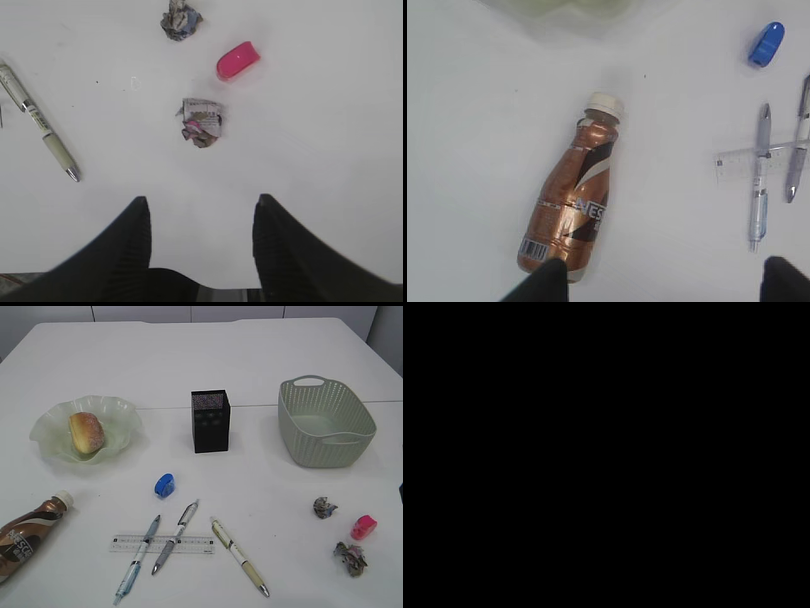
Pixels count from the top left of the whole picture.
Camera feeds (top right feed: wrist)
TCP-closest the blue pencil sharpener located at x=765, y=45 or the coffee located at x=574, y=200: the coffee
